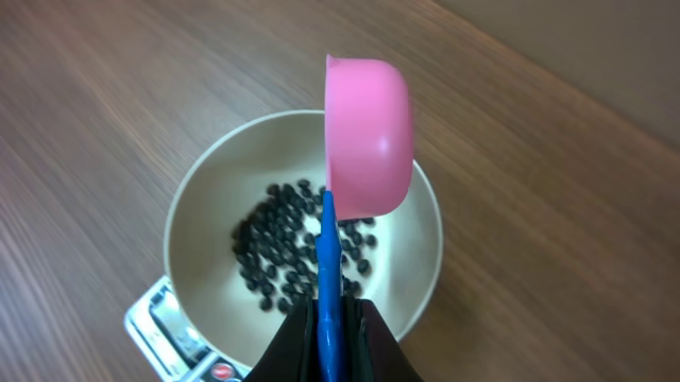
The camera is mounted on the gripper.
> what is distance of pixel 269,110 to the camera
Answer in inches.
Approximately 14.4in.
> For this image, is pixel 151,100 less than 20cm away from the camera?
no
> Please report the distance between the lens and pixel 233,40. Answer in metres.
Its depth is about 0.407m.
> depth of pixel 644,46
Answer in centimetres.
Its depth is about 35.3cm.
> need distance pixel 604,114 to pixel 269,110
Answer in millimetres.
Roughly 352mm.
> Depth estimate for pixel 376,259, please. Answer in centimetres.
Looks like 26.3cm.
